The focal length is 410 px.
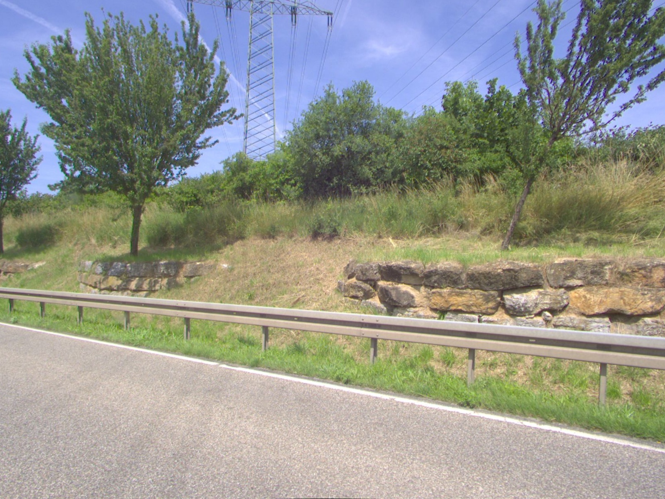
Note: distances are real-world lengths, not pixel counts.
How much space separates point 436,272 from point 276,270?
5064 mm

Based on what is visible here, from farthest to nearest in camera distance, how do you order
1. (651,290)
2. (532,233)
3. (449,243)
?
(449,243)
(532,233)
(651,290)

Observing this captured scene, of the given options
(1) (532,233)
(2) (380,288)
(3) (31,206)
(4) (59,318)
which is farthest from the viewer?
(3) (31,206)

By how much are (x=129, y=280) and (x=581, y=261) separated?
38.7 feet

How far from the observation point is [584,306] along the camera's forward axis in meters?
6.27

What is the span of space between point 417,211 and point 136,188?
896 cm

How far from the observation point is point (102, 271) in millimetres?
13099

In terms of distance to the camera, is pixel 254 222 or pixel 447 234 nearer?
pixel 447 234

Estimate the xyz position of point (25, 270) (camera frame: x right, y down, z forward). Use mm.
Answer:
(-13930, 930, 18291)

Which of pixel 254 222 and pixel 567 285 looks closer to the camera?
pixel 567 285

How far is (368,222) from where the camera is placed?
11.6 metres

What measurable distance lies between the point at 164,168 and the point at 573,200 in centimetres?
1108

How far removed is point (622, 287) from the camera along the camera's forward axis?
20.0ft

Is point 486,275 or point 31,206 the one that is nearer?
point 486,275

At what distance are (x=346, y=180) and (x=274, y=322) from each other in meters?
7.86

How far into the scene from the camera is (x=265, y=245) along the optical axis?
12.8 meters

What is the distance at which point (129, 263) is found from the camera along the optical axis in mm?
12732

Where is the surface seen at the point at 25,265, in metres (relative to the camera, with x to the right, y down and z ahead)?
(-13.98, 0.72, 18.37)

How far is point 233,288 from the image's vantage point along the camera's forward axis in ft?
35.9

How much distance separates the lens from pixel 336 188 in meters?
13.7

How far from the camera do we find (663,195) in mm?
8400

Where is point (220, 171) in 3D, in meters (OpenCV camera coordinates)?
(-5.36, -3.56, 19.51)

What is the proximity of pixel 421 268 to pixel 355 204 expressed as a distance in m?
5.37
